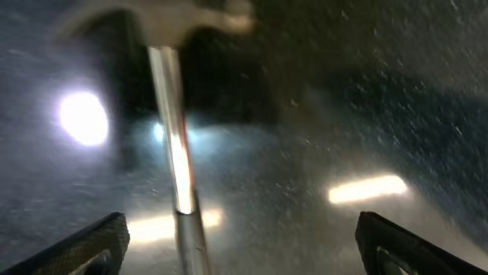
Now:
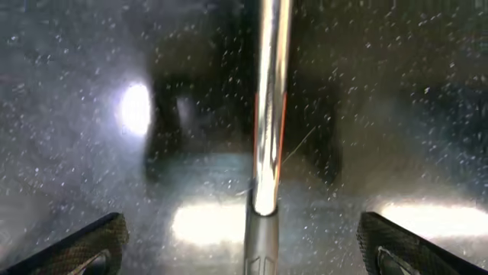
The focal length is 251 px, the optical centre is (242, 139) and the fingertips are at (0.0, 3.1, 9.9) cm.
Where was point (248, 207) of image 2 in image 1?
[174, 210]
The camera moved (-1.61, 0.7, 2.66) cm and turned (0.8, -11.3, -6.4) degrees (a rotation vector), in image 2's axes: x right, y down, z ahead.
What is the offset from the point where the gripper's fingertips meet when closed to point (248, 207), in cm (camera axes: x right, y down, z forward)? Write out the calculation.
Same point in image 1: (174, 210)
Lens distortion: small
With the camera's turn undone = (174, 210) rotated by (-0.8, 11.3, 6.4) degrees = (217, 206)
Disparity in x = 217 - 248 = -31 px
Pixels from centre = 217 - 242 = -25 px
Depth = (focal length * move right - pixels from centre * move ahead) / disparity = (251 * (-1.61) - (-25) * 2.66) / (-31) = (-404.11 - (-66.5)) / (-31) = -337.61 / (-31) = 10.9 cm
Right of the camera = (x - centre x) * depth / focal length = (248 - 242) * 10.9 / 251 = 0.3 cm
Down from the camera = (y - centre y) * depth / focal length = (207 - 139) * 10.9 / 251 = 3.0 cm
Offset = (right, down, depth) - fingertips = (0.3, 3.0, 10.9) - (0.0, 3.1, 9.9) = (0.3, -0.1, 1.0) cm
Between the fingers? maybe
